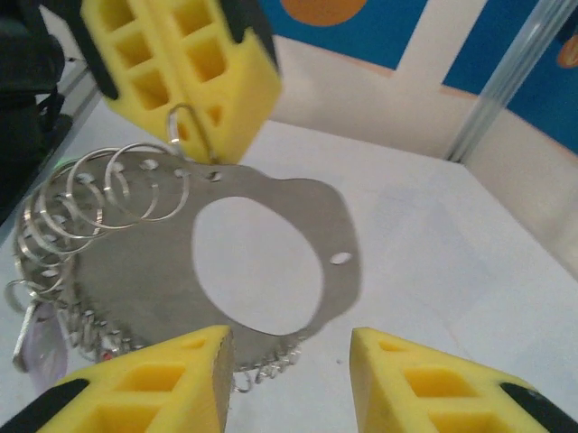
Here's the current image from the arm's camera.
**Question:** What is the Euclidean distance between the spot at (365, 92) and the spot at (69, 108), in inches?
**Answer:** They're about 20.2 in apart.

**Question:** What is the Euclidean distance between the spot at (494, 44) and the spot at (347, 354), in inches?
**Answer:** They're about 26.8 in apart.

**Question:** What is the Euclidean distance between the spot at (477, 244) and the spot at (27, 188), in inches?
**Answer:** They're about 22.0 in apart.

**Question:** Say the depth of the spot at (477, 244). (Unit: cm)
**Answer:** About 51.4 cm from the camera.

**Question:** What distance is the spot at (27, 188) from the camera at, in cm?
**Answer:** The depth is 33.6 cm.

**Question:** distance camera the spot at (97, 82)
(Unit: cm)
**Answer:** The camera is 10.8 cm from the spot at (97, 82).

